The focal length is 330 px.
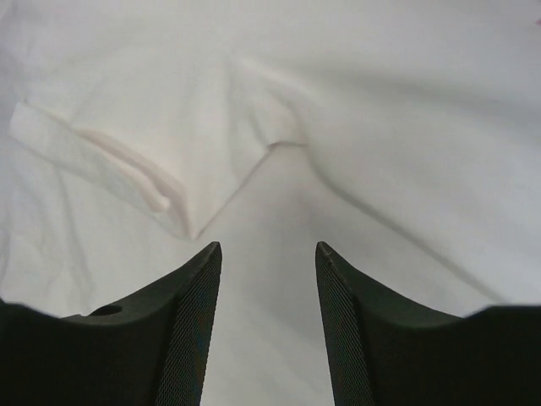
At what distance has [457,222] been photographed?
17.7cm

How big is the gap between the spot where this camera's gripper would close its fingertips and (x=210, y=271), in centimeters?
3.5

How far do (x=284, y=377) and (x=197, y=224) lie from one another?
128mm

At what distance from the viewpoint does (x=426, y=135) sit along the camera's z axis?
17.3 cm

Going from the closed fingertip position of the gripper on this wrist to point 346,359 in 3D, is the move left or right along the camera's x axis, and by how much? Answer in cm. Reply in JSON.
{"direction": "right", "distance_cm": 2.1}

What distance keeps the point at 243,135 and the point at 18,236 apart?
26.2 centimetres

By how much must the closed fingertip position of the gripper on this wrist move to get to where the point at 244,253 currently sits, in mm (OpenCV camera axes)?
(-17, 13, 81)

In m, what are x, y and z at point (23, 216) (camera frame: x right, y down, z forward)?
(-0.238, 0.010, 0.315)

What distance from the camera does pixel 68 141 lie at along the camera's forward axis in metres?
0.272

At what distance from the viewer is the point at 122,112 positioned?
0.803ft

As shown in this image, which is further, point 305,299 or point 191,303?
point 305,299

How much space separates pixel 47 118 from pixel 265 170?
0.201 meters

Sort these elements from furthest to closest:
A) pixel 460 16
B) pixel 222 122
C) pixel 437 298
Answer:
pixel 222 122, pixel 437 298, pixel 460 16

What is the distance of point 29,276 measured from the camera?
0.314 m

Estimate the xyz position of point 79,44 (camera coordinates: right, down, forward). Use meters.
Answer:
(-0.142, -0.121, 0.244)

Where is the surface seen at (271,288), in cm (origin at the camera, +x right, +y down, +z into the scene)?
(0.1, 5.6, 22.9)

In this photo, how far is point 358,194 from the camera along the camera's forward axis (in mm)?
193

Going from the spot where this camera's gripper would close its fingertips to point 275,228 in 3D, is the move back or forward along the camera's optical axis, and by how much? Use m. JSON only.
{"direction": "forward", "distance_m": 0.069}

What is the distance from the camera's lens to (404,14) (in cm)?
16.4

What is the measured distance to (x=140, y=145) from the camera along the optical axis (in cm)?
24.5

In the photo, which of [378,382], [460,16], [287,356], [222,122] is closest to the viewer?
[378,382]

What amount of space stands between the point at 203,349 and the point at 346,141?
0.132m

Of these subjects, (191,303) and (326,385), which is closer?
(191,303)

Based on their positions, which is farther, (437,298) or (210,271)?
(437,298)

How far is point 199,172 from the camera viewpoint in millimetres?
230

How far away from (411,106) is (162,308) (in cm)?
15.7

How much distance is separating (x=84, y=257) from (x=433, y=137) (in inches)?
11.20
